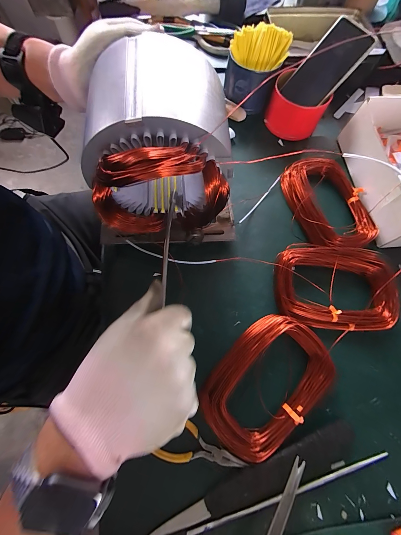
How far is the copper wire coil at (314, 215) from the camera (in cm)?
39.2
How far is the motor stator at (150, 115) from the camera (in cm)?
26.3
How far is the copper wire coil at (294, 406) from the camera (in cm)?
29.7
